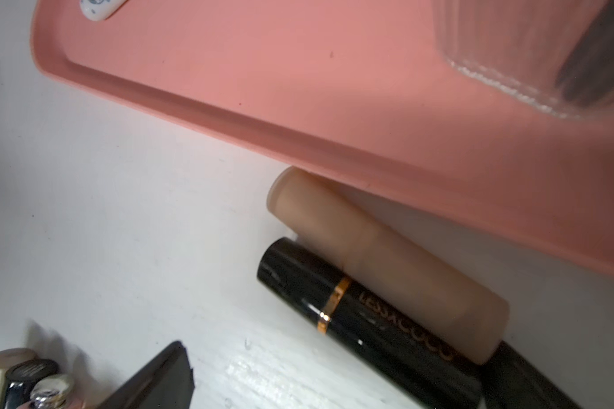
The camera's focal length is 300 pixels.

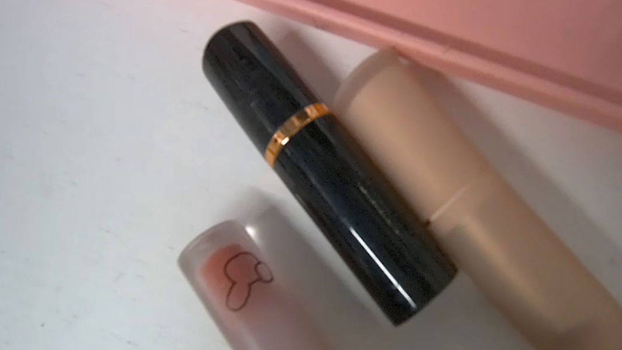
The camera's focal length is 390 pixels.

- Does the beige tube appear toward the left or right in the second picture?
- Right
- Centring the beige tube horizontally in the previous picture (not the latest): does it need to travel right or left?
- Left
